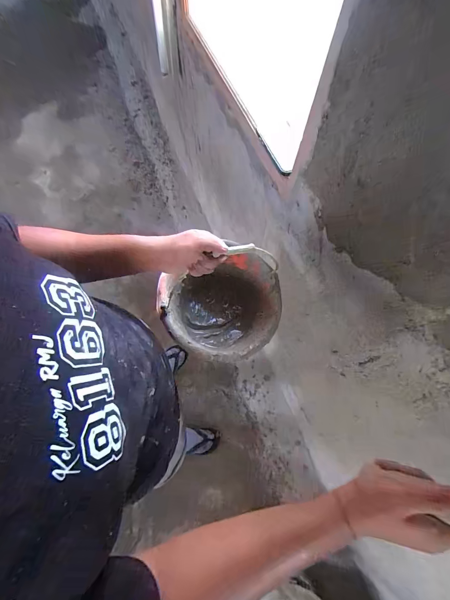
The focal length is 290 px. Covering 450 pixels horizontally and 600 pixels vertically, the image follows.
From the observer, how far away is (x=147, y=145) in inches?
66.90

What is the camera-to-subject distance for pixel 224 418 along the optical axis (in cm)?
138.1

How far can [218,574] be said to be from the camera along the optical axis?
0.327 meters

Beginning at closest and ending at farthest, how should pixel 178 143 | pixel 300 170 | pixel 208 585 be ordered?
pixel 208 585 → pixel 300 170 → pixel 178 143

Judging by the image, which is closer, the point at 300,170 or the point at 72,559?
the point at 72,559

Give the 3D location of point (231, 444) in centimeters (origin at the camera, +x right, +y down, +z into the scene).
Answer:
(3.0, 67.0, 134.6)

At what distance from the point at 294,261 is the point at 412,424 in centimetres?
40.8

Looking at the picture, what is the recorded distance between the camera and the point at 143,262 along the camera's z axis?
0.461 m

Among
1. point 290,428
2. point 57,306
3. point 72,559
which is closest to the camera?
point 72,559

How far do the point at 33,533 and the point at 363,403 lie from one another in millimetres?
566

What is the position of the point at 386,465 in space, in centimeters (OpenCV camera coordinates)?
(19.6, 20.1, 35.3)

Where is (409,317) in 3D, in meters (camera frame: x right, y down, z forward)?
(0.263, 0.024, 0.415)

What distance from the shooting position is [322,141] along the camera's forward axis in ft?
1.551

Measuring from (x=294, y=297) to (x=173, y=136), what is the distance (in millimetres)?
1332

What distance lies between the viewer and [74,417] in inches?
9.86

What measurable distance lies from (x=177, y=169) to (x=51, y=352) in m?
1.581

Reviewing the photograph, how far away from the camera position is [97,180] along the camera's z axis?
1739 mm

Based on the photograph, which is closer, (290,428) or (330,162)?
(330,162)

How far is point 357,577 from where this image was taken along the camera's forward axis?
1073 mm

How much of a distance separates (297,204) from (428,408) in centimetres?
42.5

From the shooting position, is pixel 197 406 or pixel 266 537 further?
pixel 197 406

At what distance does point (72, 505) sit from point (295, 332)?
2.347 feet

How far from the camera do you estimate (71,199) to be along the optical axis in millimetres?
1760
